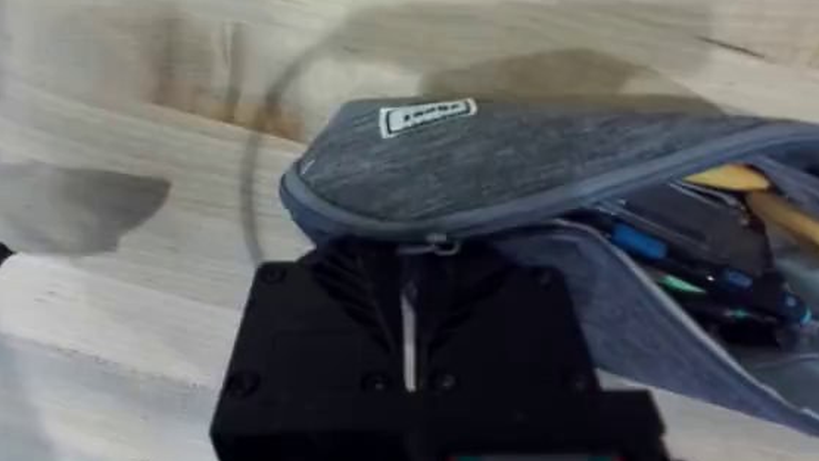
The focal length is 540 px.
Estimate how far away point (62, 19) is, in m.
0.25
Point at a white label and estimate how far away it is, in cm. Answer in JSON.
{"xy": [401, 120], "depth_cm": 20.0}
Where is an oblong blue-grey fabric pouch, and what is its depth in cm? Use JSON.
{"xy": [423, 173], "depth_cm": 18.4}
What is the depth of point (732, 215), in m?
0.22
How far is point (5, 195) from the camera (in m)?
0.27
